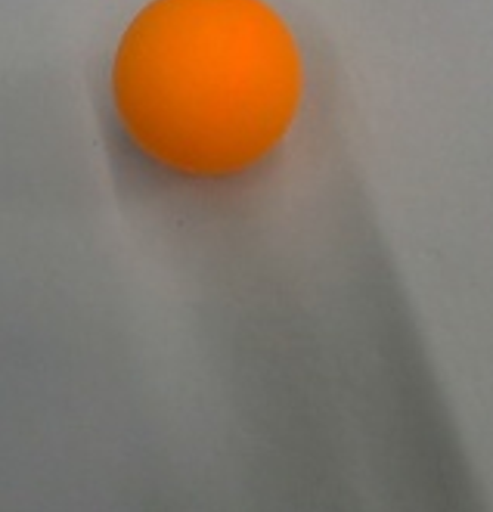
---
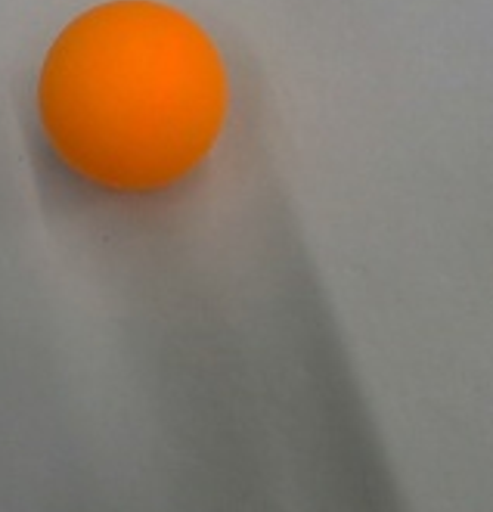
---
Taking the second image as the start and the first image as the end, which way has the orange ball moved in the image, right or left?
right
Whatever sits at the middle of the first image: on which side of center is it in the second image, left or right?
left
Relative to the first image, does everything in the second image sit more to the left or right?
left
